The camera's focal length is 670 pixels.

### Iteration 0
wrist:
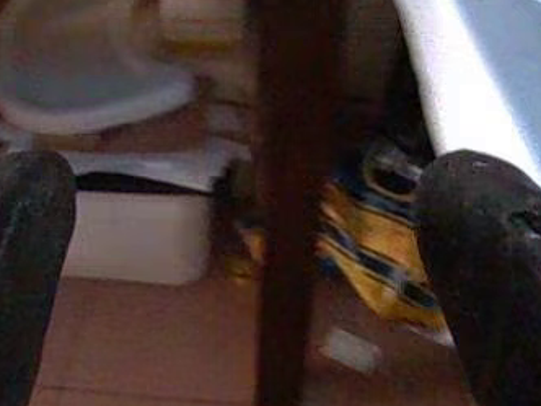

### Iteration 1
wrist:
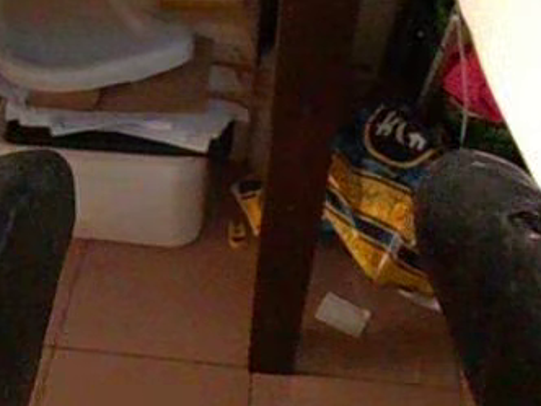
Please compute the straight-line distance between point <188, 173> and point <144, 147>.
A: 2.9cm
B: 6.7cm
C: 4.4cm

B: 6.7cm

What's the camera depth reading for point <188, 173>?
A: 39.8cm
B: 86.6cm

B: 86.6cm

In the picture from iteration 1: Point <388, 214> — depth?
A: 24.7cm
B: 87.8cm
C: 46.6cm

B: 87.8cm

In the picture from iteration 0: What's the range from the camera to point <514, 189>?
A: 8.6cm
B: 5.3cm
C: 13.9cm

A: 8.6cm

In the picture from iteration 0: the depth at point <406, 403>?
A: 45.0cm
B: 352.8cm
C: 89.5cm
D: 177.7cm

C: 89.5cm

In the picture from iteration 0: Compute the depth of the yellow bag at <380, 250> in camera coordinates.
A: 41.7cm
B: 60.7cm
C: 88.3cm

C: 88.3cm

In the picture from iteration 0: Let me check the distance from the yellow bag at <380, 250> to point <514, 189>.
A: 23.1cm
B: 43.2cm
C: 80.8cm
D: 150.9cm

C: 80.8cm

